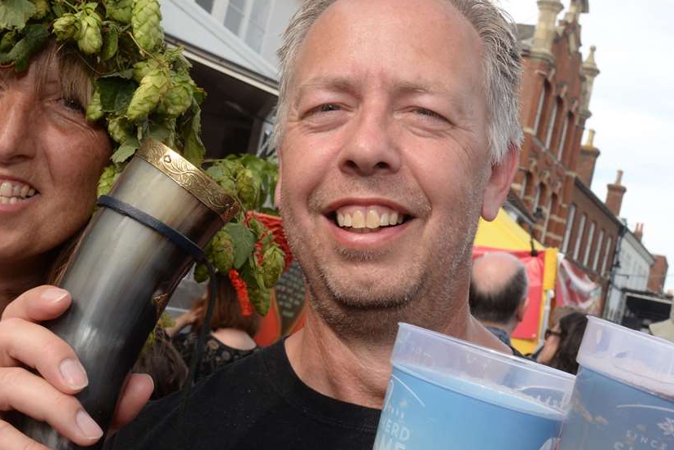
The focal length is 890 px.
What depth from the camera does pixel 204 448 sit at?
1.93 meters

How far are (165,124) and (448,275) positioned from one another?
2.58 ft

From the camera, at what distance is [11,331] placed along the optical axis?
4.56 ft

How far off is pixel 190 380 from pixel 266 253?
3.18ft

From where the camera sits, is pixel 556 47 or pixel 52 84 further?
pixel 556 47

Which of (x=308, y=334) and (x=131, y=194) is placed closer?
(x=131, y=194)

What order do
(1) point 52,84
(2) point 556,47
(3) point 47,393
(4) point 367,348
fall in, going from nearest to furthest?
(3) point 47,393 → (4) point 367,348 → (1) point 52,84 → (2) point 556,47

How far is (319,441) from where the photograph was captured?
1869 millimetres

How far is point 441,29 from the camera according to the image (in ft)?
6.75

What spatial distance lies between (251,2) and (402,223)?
16214 millimetres

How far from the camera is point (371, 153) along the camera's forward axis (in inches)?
73.0

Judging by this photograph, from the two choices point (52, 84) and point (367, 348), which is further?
point (52, 84)

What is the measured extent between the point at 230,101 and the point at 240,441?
784 cm

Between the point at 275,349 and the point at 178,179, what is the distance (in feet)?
2.81

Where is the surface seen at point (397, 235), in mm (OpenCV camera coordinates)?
(127, 22, 1872)

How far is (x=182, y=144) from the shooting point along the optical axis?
2274 mm

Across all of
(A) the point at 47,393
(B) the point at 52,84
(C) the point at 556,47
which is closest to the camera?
(A) the point at 47,393

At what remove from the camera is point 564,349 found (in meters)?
5.64

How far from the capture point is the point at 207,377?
7.04ft

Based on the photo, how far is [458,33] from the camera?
2.08 m

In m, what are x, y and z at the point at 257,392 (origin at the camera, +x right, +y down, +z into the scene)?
(-0.18, 0.38, 2.02)

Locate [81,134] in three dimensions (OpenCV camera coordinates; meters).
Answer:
(-0.63, -0.22, 2.24)

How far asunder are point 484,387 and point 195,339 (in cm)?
395
